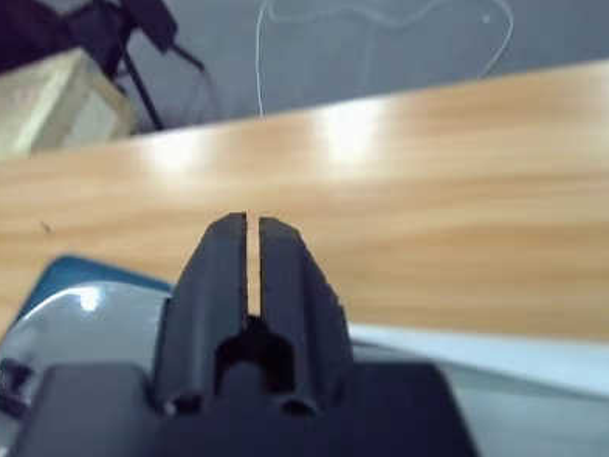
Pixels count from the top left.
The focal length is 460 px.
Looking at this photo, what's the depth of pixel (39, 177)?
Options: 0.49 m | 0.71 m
0.71 m
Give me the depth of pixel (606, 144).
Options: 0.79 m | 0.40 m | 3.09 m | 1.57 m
0.40 m
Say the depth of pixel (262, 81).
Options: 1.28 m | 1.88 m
1.88 m
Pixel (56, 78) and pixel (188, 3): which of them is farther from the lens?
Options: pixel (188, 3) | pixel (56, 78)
pixel (188, 3)
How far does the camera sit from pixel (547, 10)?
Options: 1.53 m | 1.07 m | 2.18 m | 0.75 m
1.53 m
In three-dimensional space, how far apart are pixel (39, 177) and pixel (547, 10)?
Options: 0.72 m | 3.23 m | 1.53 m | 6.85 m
1.53 m
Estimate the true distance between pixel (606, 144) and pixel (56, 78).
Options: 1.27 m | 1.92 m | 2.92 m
1.27 m
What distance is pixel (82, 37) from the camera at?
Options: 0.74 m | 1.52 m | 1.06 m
1.52 m
